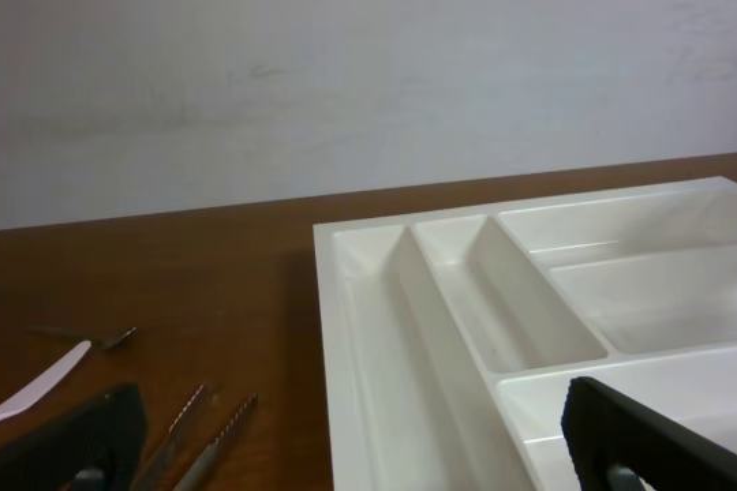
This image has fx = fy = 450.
1. The tray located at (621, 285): nearer than 30in to the end effector's fingertips?
Yep
